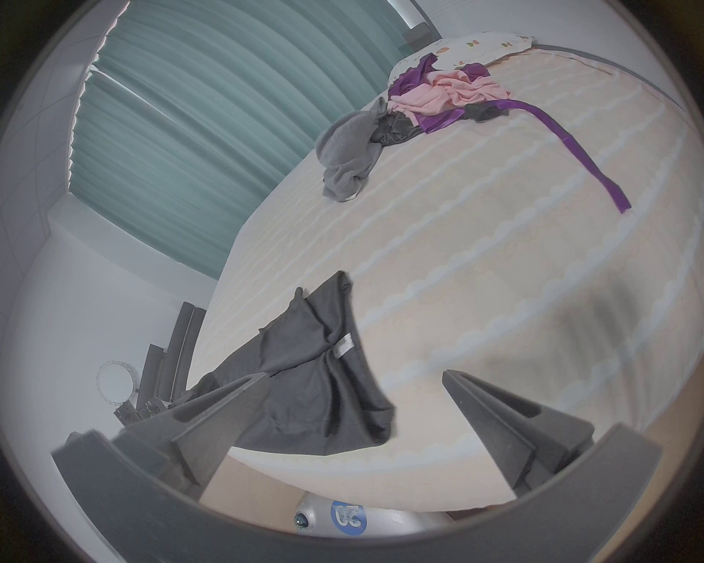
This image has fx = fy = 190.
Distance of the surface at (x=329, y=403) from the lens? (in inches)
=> 7.2 inches
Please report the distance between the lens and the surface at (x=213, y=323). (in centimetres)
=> 71.9 centimetres
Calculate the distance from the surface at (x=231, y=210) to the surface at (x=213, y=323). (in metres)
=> 1.430 metres
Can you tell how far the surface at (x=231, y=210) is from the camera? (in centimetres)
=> 165.6 centimetres
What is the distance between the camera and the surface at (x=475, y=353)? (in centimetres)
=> 13.3 centimetres
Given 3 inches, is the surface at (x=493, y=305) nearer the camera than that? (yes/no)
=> no
